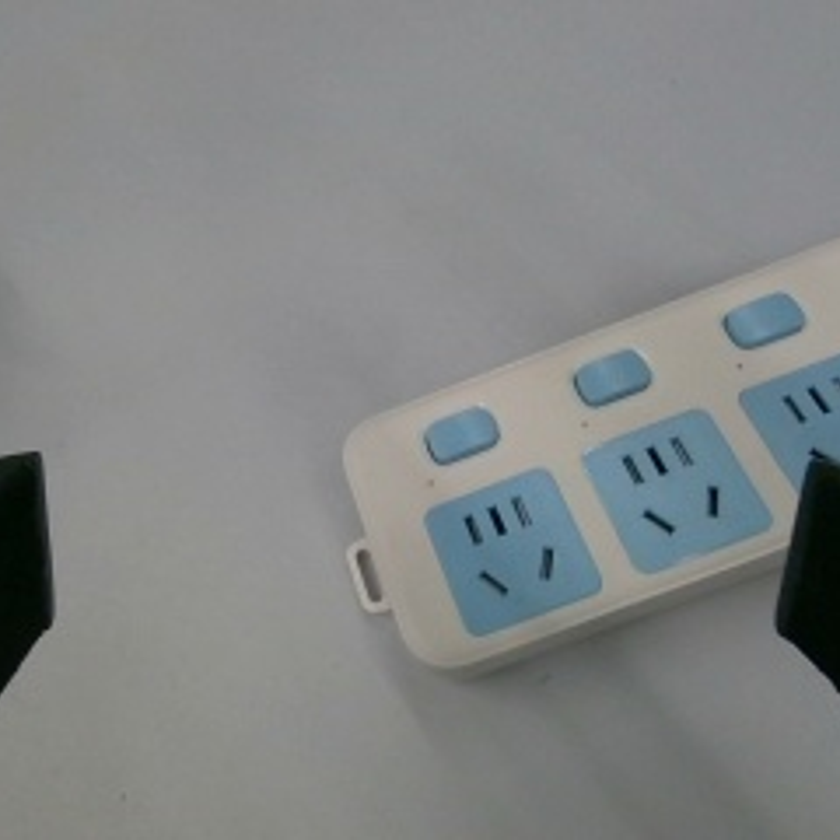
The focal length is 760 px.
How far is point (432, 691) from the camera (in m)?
0.204
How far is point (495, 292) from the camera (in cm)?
25.1
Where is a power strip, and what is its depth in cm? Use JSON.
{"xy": [575, 488], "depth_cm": 18.9}
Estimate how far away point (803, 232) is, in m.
0.235
